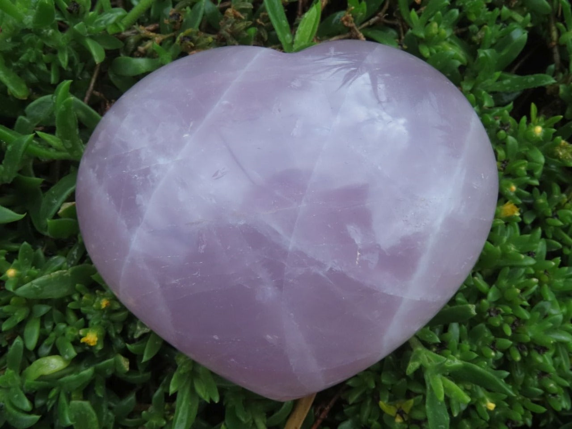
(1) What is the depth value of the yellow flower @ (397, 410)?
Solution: I'd estimate 0.225 metres.
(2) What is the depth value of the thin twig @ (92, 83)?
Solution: I'd estimate 0.228 metres.
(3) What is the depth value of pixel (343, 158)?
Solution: I'd estimate 0.187 metres.
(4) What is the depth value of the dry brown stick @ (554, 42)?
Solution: I'd estimate 0.245 metres.
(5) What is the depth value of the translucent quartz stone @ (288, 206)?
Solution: I'd estimate 0.185 metres.
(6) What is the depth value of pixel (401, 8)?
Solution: I'd estimate 0.235 metres.
